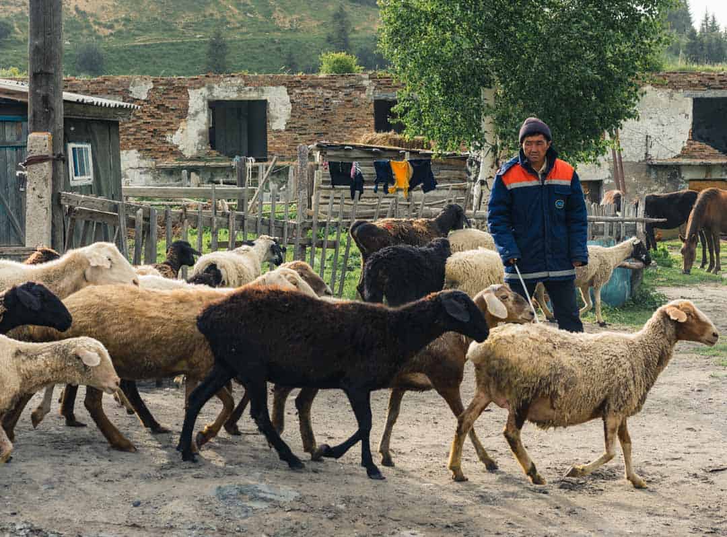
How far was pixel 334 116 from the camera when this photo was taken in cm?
3072

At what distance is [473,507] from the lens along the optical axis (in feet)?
18.4

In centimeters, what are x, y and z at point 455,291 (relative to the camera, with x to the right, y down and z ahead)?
(60, 15, 611)

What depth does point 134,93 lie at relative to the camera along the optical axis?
3022 cm

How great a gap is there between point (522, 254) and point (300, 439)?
2267mm

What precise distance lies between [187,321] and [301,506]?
184cm

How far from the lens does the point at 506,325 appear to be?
6.52 metres

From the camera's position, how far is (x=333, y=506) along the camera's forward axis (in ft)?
17.5

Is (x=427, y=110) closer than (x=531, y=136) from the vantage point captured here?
No

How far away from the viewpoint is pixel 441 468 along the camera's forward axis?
21.3ft

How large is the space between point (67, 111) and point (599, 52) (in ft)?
33.7

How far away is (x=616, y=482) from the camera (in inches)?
248

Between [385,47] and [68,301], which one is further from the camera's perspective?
[385,47]

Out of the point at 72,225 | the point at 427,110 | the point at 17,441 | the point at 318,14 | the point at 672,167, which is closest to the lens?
the point at 17,441

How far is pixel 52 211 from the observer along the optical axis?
392 inches

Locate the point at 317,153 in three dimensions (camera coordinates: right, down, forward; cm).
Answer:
(-125, -310, 2545)

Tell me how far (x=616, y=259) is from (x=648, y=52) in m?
7.59

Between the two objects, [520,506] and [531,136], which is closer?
[520,506]

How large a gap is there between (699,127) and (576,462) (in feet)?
109

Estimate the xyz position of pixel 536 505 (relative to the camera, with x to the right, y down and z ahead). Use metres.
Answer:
(1.05, 1.44, 5.72)

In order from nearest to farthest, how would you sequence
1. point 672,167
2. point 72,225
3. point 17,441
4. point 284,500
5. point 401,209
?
point 284,500
point 17,441
point 72,225
point 401,209
point 672,167

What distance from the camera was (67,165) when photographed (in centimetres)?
1496

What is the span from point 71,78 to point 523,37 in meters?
16.9
